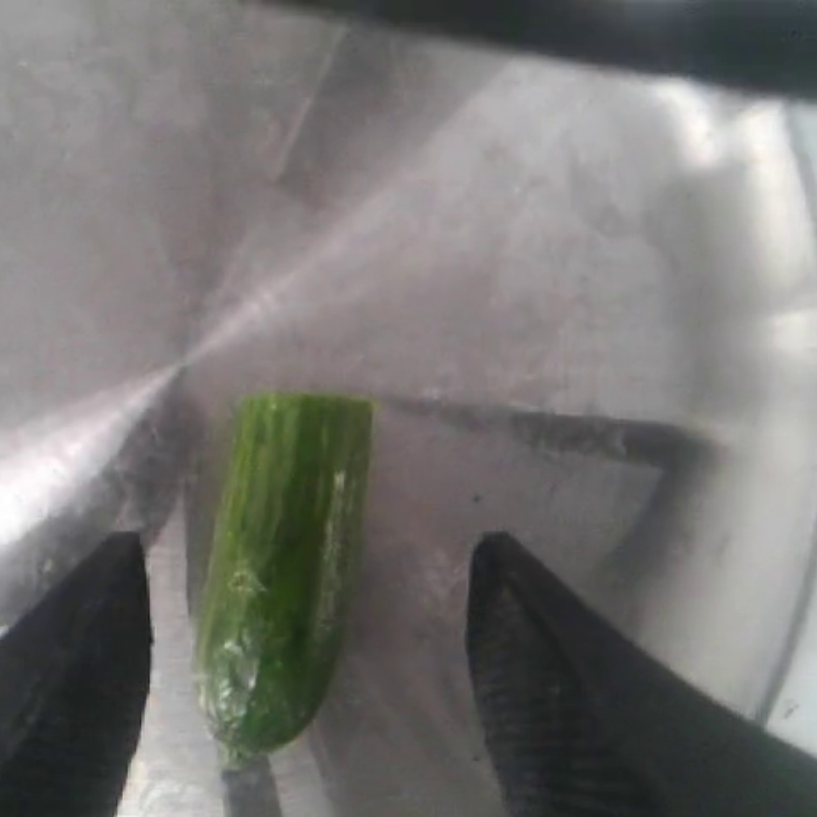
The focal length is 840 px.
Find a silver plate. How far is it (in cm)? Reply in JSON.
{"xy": [62, 225], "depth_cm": 15.7}
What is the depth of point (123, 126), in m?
0.160
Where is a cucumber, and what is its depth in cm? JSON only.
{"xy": [290, 519], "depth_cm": 14.1}
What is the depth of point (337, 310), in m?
0.165
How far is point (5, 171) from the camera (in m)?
0.156
